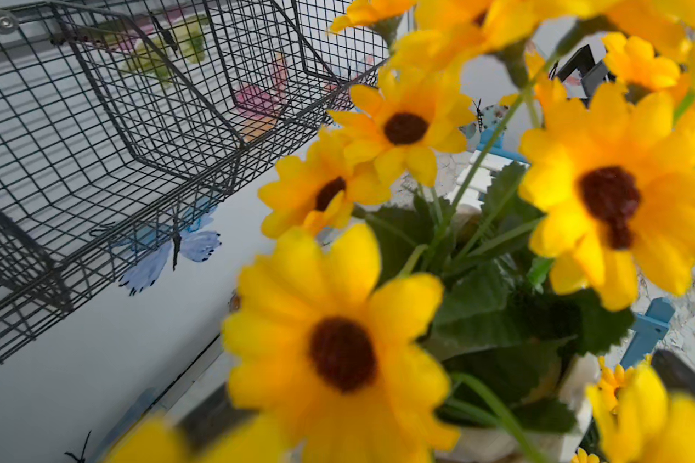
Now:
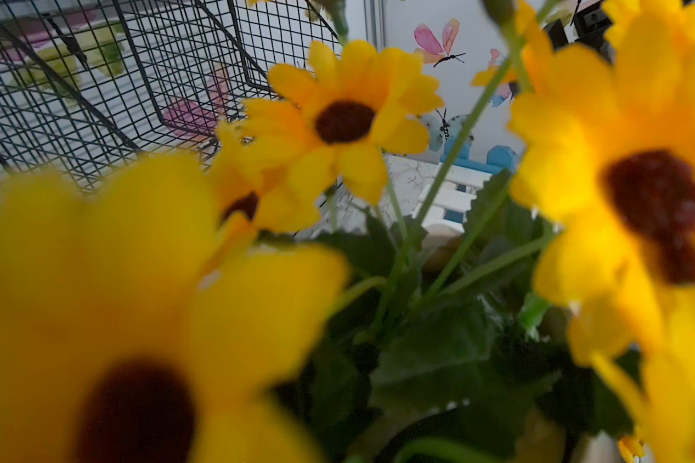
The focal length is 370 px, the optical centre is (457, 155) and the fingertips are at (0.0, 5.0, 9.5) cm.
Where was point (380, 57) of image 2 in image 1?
[429, 81]
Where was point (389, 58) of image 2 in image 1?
[436, 83]
